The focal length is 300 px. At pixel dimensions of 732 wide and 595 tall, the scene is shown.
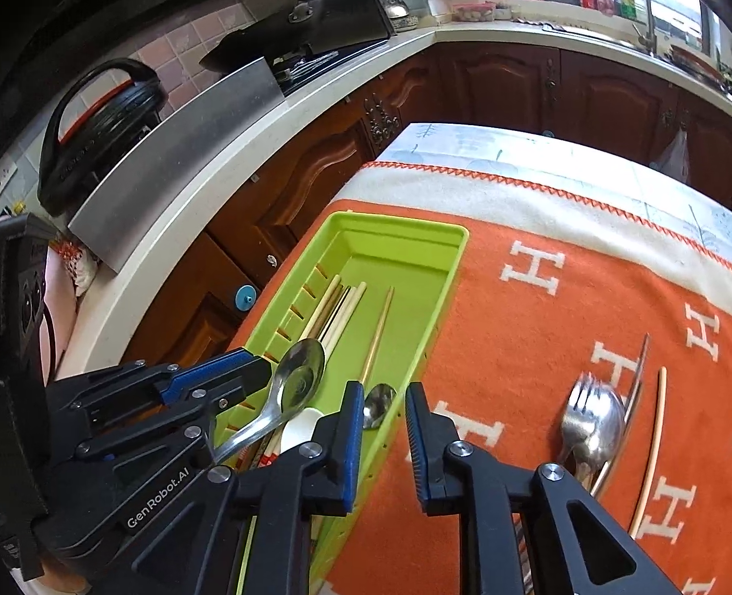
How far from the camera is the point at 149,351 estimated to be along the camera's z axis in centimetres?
28.2

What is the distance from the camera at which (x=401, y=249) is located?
0.785 feet

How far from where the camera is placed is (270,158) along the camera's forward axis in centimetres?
36.3

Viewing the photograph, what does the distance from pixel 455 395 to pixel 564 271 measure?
0.132 meters

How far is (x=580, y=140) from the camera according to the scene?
0.628 meters

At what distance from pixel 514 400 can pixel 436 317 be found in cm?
7.6

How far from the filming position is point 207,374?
0.134 m

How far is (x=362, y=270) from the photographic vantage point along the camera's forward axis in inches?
10.22

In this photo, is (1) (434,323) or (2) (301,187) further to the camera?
(2) (301,187)

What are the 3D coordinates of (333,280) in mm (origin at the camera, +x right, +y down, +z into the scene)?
(-28, -15, 258)

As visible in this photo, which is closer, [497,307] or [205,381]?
[205,381]

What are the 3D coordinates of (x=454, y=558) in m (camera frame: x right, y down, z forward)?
(0.050, 0.153, 0.121)

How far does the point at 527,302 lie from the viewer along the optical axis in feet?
0.649

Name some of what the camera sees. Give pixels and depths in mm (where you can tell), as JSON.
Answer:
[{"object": "small metal spoon", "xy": [378, 407]}, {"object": "green tray", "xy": [403, 223], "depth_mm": 220}, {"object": "large metal spoon", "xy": [301, 374], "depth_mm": 202}]

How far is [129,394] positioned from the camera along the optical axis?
0.110m

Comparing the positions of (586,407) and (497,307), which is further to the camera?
(497,307)

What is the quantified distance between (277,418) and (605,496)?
224 mm

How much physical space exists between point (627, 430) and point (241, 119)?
528 millimetres
